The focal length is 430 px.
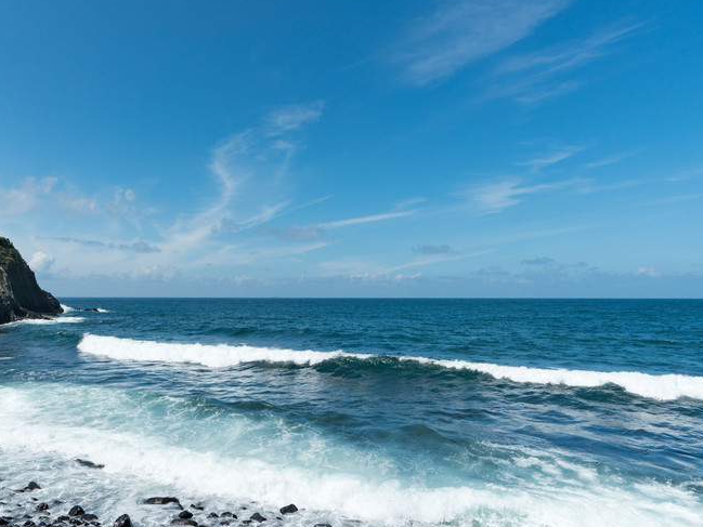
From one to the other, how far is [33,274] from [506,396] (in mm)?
69921

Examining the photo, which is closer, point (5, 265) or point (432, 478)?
point (432, 478)

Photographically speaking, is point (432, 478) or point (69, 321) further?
point (69, 321)

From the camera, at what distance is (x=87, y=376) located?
19.9 m

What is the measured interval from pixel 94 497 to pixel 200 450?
3266 mm

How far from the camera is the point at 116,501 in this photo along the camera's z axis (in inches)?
325

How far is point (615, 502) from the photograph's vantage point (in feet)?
34.4

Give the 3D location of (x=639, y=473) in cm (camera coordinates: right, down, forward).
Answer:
(687, 521, 1256)

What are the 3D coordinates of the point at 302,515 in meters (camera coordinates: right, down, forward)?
(-1.07, 4.94, 8.62)

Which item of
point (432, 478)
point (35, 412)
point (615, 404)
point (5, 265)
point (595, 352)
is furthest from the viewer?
point (5, 265)

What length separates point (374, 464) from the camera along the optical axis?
11.3 m

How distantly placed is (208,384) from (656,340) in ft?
146

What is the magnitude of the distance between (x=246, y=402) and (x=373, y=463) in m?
7.04

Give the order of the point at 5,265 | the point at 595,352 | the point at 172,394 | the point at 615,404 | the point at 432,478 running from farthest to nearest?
1. the point at 5,265
2. the point at 595,352
3. the point at 615,404
4. the point at 172,394
5. the point at 432,478

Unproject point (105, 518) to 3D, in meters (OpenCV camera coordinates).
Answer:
(-4.61, 4.77, 7.48)

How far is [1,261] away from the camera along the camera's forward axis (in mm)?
50023

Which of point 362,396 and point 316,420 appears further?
point 362,396

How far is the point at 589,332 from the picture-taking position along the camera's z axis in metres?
56.0

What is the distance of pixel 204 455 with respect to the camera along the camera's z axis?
11.0 m

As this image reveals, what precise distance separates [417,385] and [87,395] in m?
14.6

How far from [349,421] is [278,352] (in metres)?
16.0

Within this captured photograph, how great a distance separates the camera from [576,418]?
1782cm

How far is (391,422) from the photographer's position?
15.2 meters
